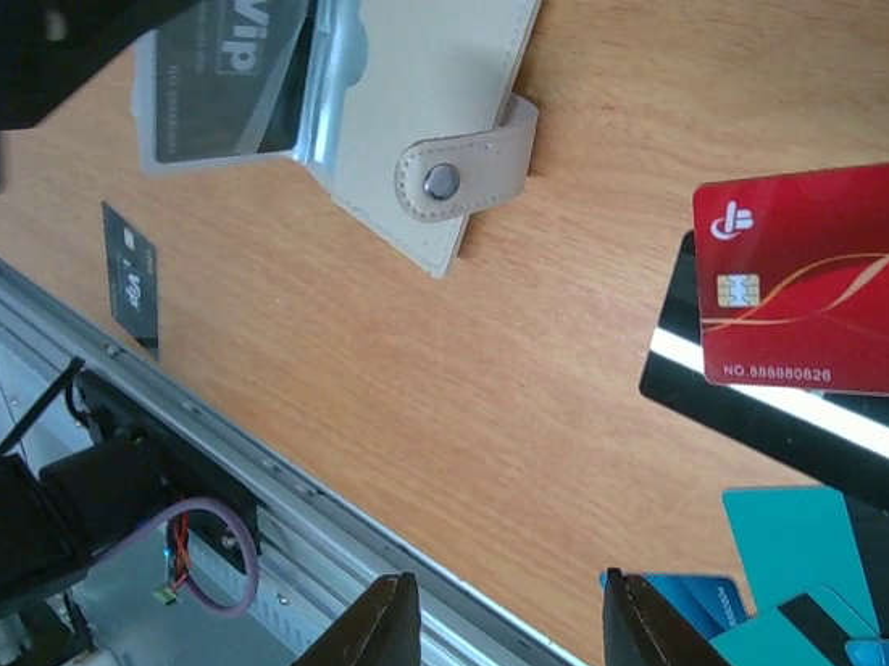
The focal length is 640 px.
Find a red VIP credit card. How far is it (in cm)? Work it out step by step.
Pixel: (868, 278)
Endpoints: (860, 168), (860, 391)
Size in pixels = 391 - 168 = 223 px
Physical size: about 5.3 cm
Distance from the camera = focal length * physical size / size in pixels = 640 * 5.3 / 223 = 15.2 cm
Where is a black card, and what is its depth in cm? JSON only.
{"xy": [129, 250], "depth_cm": 36.1}
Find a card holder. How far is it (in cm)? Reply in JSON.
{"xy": [391, 95], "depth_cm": 19.6}
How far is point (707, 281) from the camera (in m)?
0.170
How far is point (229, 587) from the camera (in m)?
0.450
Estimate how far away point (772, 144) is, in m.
0.149
